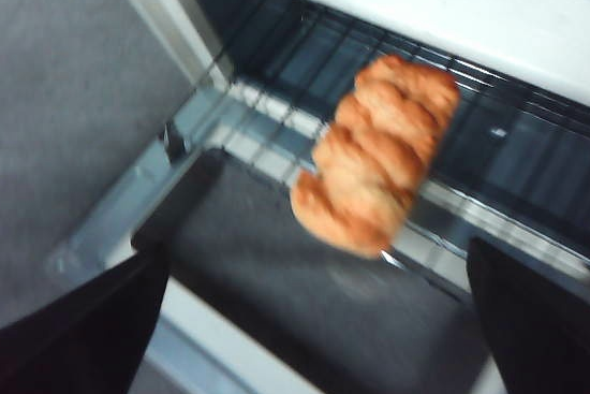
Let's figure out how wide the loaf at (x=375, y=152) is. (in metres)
0.052
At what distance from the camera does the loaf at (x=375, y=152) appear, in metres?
0.223
